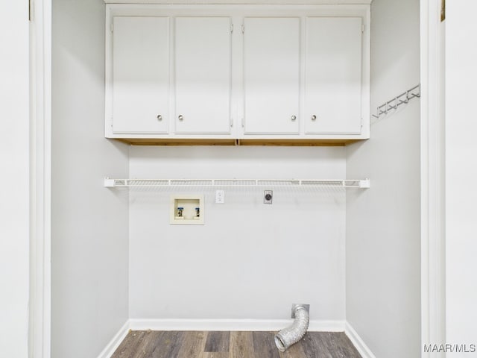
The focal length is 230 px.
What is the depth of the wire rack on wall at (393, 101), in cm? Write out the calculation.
Endpoints: (371, 116), (420, 90)
True size: about 31.7 cm
Size in pixels = sqrt((420 - 371)^2 + (116 - 90)^2) = 55 px
Distance = focal length * true size / size in pixels = 230 * 31.7 / 55 = 132.6 cm
